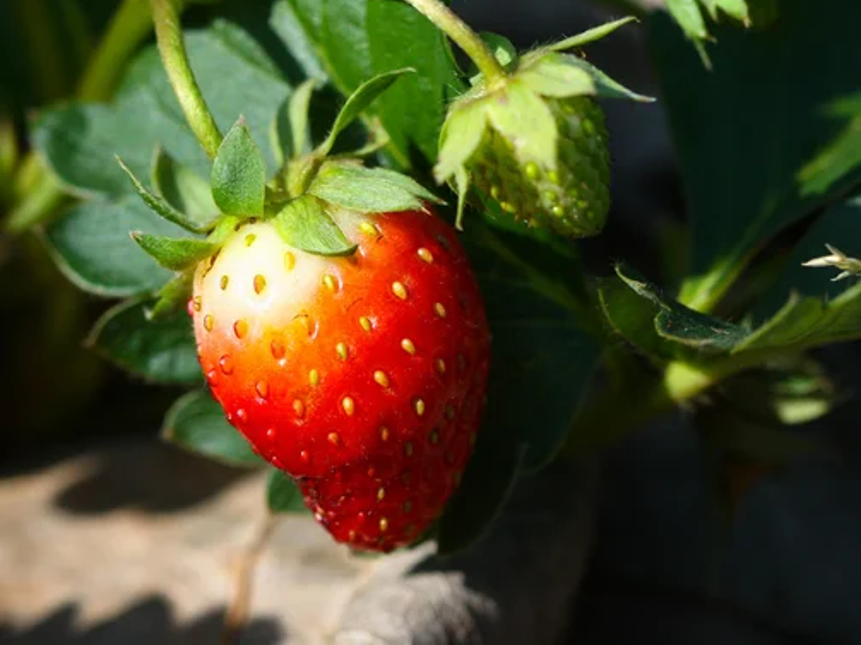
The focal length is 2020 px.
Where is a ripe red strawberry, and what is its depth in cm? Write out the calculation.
Position in the image: (350, 365)
Opposite edges: (267, 224), (428, 522)
Span in pixels = √((428 − 267)² + (522 − 224)²) = 339 px
Actual span ≈ 3.9 cm
Depth = focal length × actual span / span in pixels = 2020 × 3.9 / 339 = 23.2 cm
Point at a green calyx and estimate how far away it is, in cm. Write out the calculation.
Position in the image: (273, 195)
Opposite edges: (136, 240), (382, 141)
Span in pixels = √((382 − 136)² + (240 − 141)²) = 265 px
Actual span ≈ 3.0 cm
Depth = focal length × actual span / span in pixels = 2020 × 3.0 / 265 = 22.9 cm
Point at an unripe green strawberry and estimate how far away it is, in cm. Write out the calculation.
Position in the image: (536, 141)
Opposite edges: (509, 213), (577, 36)
Span in pixels = √((577 − 509)² + (213 − 36)²) = 190 px
Actual span ≈ 2.1 cm
Depth = focal length × actual span / span in pixels = 2020 × 2.1 / 190 = 22.3 cm
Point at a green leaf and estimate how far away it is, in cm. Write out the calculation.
Position in the image: (160, 113)
Opposite edges: (50, 165), (273, 62)
Span in pixels = √((273 − 50)² + (165 − 62)²) = 246 px
Actual span ≈ 3.4 cm
Depth = focal length × actual span / span in pixels = 2020 × 3.4 / 246 = 27.9 cm
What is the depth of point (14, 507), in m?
0.319
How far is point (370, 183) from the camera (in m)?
0.231
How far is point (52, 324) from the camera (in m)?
0.328
